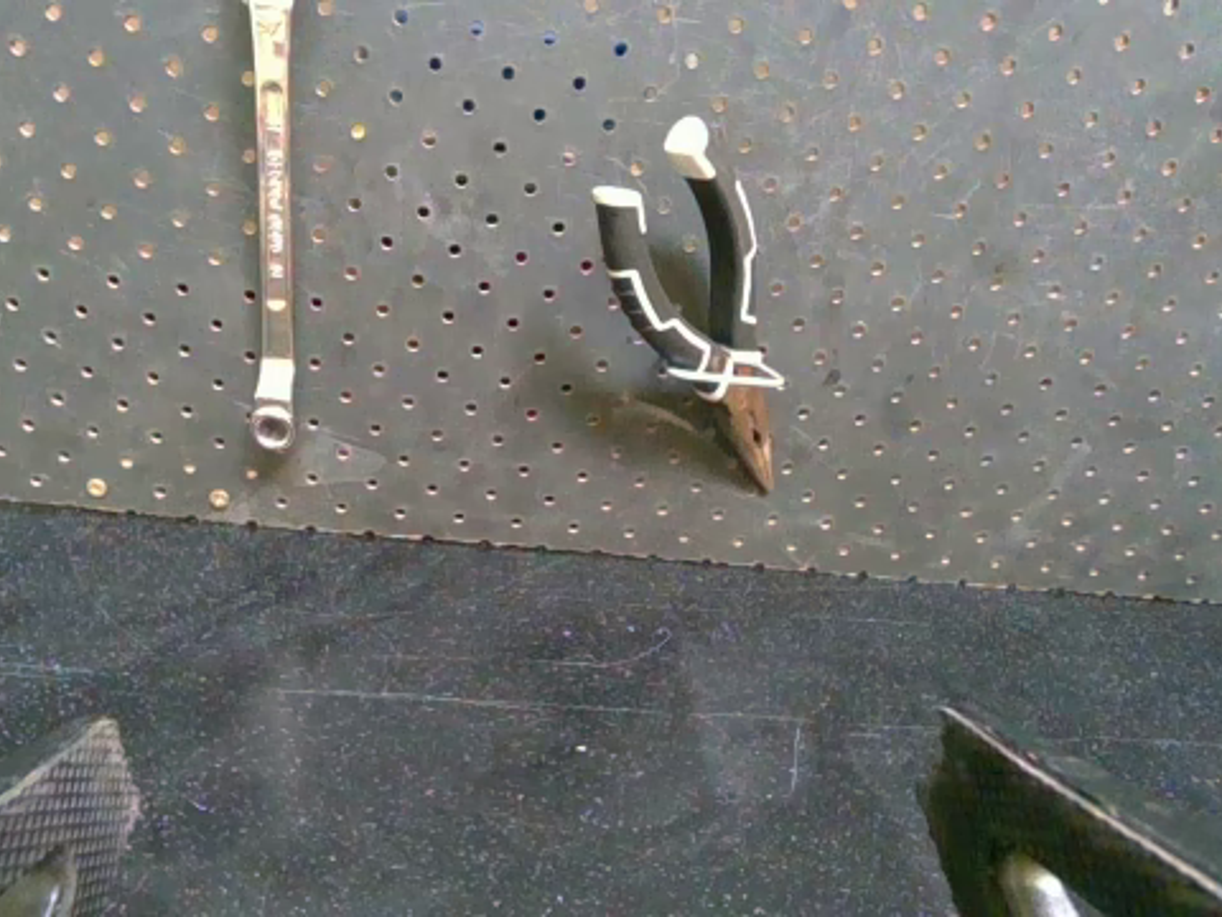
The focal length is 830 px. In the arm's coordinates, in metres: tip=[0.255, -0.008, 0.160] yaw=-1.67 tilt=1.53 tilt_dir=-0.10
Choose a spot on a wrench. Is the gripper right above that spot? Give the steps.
Wrench: at (268, 207)
Spot straight below the gripper: below the picture
Offset right in the picture ≈ -0.104 m
Offset up in the picture ≈ 0.236 m
Picture right, in the arm's axes = (cos(yaw), sin(yaw)) = (cos(-1.67), sin(-1.67)) = (-0.099, -0.995)
Picture up, in the arm's axes = (-sin(yaw), cos(yaw)) = (0.995, -0.099)
Move = offset right × picture right + offset up × picture up = -0.104 × (-0.099, -0.995) + 0.236 × (0.995, -0.099) = (0.245, 0.080) m
Target = tip + move = (0.255, -0.008) + (0.245, 0.080) = (0.500, 0.072) m
Distance to move = √(0.245² + 0.080²) = 0.258 m
Lined up (within 0.02 m)? 0.258 ≥ 0.02, so no
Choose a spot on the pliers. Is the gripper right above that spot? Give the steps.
Pliers: at (726, 286)
Spot straight below the gripper: below the picture
Offset right in the picture ≈ 0.067 m
Offset up in the picture ≈ 0.238 m
Picture right, in the arm's axes = (cos(yaw), sin(yaw)) = (cos(-1.67), sin(-1.67)) = (-0.099, -0.995)
Picture up, in the arm's axes = (-sin(yaw), cos(yaw)) = (0.995, -0.099)
Move = offset right × picture right + offset up × picture up = 0.067 × (-0.099, -0.995) + 0.238 × (0.995, -0.099) = (0.230, -0.090) m
Target = tip + move = (0.255, -0.008) + (0.230, -0.090) = (0.485, -0.098) m
Distance to move = √(0.230² + (-0.090)²) = 0.247 m
Lined up (within 0.02 m)? 0.247 ≥ 0.02, so no
